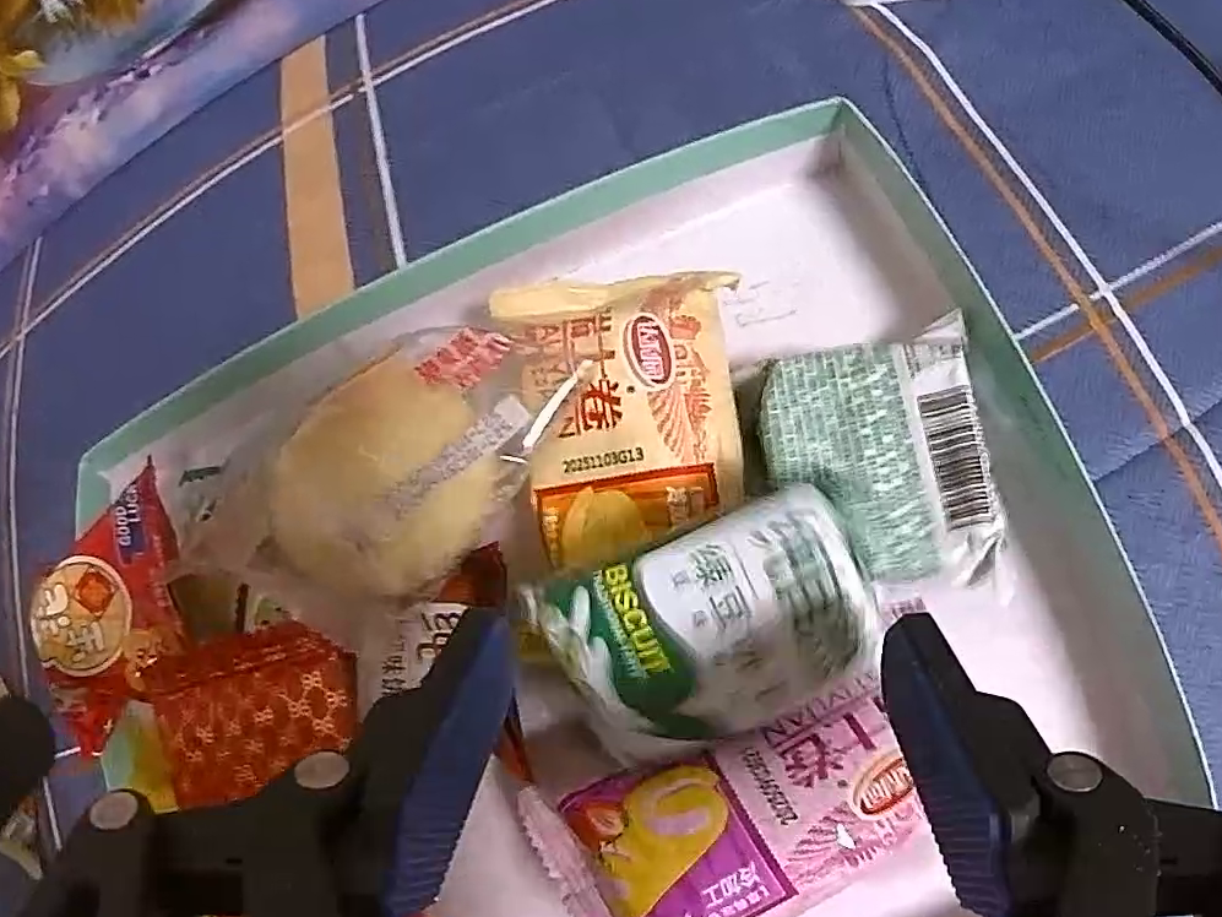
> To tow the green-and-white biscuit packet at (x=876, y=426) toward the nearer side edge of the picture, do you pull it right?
Yes.
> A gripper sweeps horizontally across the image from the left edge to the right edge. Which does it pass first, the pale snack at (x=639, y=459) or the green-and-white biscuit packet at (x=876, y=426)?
The pale snack.
